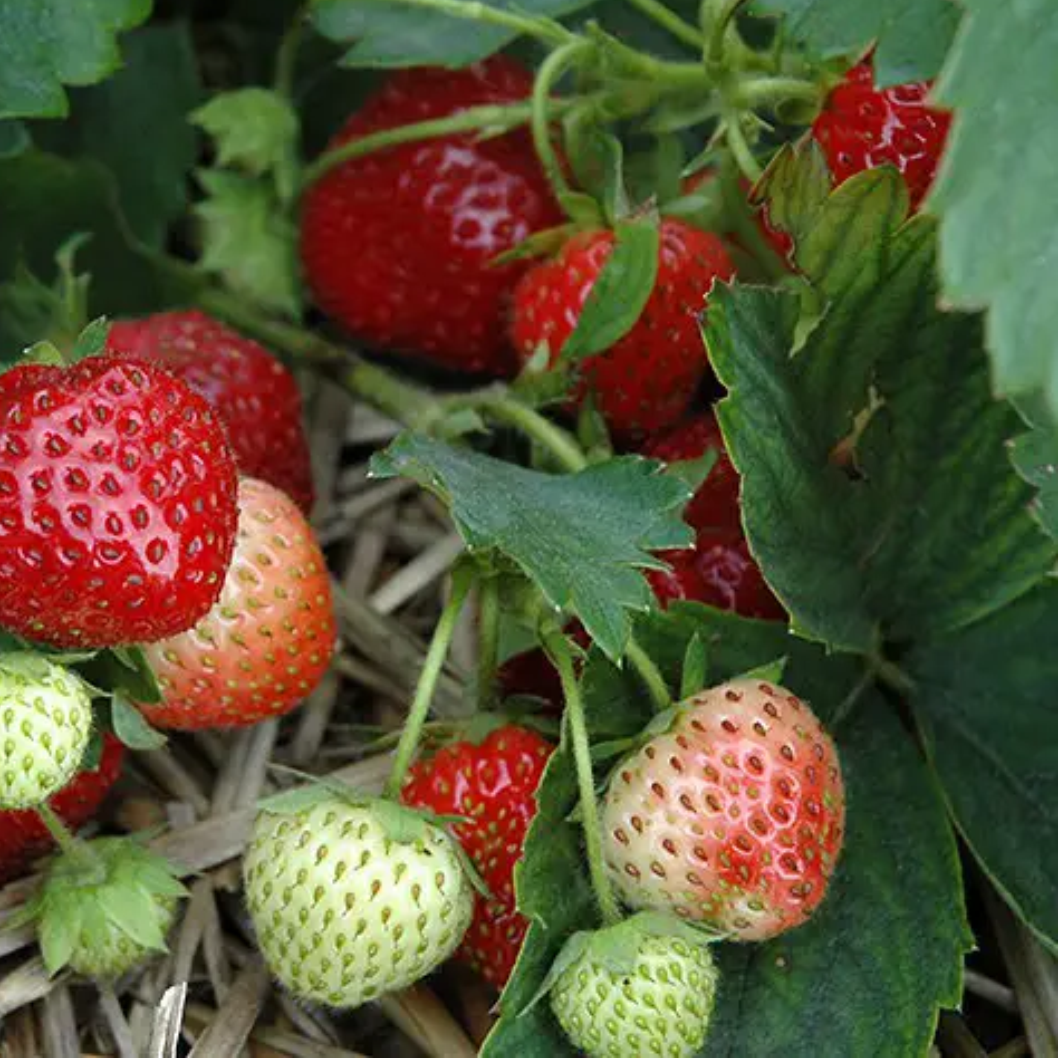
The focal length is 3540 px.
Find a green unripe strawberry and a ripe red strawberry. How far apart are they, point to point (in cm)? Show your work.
Green unripe strawberry: pixel (353, 896), depth: about 37.5 cm
Ripe red strawberry: pixel (429, 222), depth: about 45.3 cm
Difference across the image: about 7.8 cm
Depth difference = 45.3 - 37.5 = 7.8 cm
Straight-line distance = sqrt(difference across the image^2 + depth difference^2) = sqrt(7.8^2 + 7.8^2) = 11.0 cm
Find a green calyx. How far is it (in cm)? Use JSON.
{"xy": [103, 907], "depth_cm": 39.2}
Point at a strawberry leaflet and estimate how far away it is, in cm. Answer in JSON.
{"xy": [559, 525], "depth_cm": 38.5}
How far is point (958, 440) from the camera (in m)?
0.403
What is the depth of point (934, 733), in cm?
41.0
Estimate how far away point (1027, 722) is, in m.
0.406
